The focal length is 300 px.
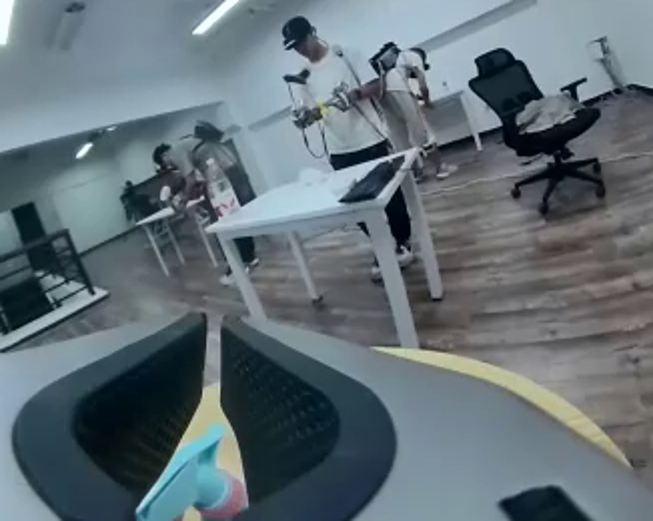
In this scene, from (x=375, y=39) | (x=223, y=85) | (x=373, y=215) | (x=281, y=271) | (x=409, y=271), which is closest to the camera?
(x=373, y=215)

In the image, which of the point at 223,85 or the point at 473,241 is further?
the point at 223,85

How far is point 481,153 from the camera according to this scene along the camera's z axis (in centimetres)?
402.3

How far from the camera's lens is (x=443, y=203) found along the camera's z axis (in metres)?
3.16

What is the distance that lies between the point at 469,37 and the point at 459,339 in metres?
4.29

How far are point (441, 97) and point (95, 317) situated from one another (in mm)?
5517

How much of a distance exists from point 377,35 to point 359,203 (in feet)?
14.56

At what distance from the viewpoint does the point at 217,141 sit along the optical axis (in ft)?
9.15

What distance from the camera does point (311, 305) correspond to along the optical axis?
243.5 cm

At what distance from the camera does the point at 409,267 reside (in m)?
2.40

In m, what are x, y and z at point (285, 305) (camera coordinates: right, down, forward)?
(-0.314, 0.364, 2.543)

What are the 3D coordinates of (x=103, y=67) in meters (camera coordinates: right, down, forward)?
(-3.632, -3.152, 3.472)

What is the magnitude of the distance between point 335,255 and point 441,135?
2.95 meters

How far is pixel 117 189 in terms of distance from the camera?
20.621 feet

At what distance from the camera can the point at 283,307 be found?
99.33 inches

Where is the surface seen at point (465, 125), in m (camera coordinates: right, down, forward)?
(2.203, -1.850, 4.457)

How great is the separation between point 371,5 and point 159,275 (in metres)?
5.34

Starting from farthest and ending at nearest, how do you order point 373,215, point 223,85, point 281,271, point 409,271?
point 223,85
point 281,271
point 409,271
point 373,215

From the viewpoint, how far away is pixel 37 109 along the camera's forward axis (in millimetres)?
2759

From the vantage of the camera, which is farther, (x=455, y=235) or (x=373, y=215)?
(x=455, y=235)

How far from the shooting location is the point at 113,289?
4.11 meters

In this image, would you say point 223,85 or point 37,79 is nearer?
point 37,79

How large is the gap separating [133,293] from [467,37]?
596.8 cm
